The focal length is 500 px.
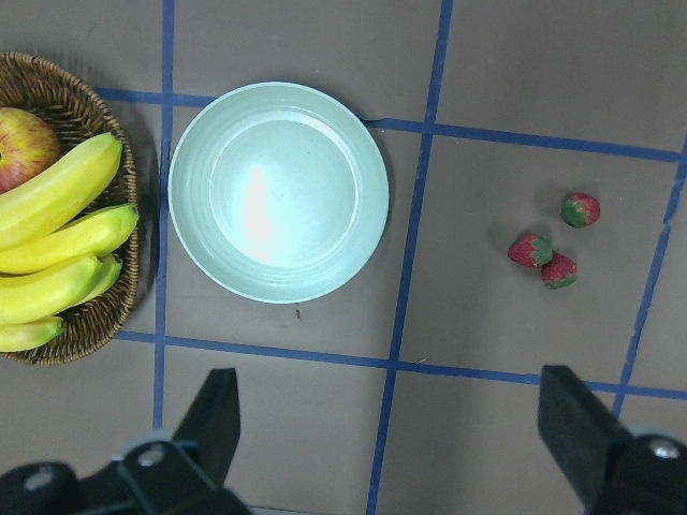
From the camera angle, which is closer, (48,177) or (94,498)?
(94,498)

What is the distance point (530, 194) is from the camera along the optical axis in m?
0.470

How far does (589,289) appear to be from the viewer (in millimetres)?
492

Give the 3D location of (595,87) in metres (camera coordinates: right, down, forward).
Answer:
(0.217, -0.150, 0.447)

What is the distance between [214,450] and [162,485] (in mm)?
30

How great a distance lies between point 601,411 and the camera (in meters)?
0.116

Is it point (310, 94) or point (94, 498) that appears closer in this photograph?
point (94, 498)

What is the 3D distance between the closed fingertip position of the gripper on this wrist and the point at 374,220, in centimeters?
30.8

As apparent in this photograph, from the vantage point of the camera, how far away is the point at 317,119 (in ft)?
1.455

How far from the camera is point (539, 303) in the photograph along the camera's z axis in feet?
1.626

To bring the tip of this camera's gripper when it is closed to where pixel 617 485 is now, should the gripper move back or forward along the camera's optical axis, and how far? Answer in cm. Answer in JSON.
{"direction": "back", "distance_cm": 7.2}

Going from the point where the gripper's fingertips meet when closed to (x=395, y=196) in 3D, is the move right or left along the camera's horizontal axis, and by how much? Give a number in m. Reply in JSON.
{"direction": "right", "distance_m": 0.029}

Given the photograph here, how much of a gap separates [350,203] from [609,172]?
24.1cm

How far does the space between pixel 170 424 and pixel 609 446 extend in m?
0.512

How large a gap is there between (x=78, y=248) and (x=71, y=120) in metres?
0.121

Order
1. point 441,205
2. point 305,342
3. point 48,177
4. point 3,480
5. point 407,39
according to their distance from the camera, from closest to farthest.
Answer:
point 3,480 < point 48,177 < point 407,39 < point 441,205 < point 305,342

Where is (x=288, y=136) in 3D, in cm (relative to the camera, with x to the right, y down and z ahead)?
(-5.8, -10.7, 45.2)

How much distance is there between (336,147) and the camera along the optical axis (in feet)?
1.482

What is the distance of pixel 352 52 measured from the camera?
0.442 metres

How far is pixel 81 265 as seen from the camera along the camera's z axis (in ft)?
1.353

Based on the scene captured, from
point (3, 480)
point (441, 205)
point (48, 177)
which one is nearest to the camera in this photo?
point (3, 480)

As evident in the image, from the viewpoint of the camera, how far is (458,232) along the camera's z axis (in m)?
0.479

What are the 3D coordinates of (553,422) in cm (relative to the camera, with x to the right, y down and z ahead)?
(5.4, 4.5, 13.4)

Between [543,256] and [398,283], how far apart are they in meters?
0.135

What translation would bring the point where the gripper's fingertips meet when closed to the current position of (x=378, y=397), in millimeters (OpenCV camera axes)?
(16, 109, 363)

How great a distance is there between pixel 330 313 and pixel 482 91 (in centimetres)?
25.2

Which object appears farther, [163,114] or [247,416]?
[247,416]
